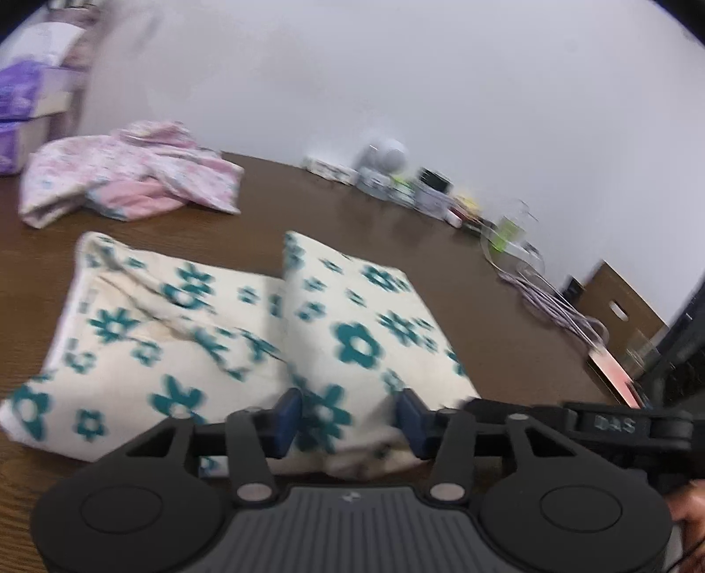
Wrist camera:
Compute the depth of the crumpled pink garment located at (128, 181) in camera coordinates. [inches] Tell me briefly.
Around 9.2 inches.

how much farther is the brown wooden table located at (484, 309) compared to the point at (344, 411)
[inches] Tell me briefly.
Estimated 11.5 inches.

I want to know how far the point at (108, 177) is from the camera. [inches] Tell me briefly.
Approximately 8.8 inches.

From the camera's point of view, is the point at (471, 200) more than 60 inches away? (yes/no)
no

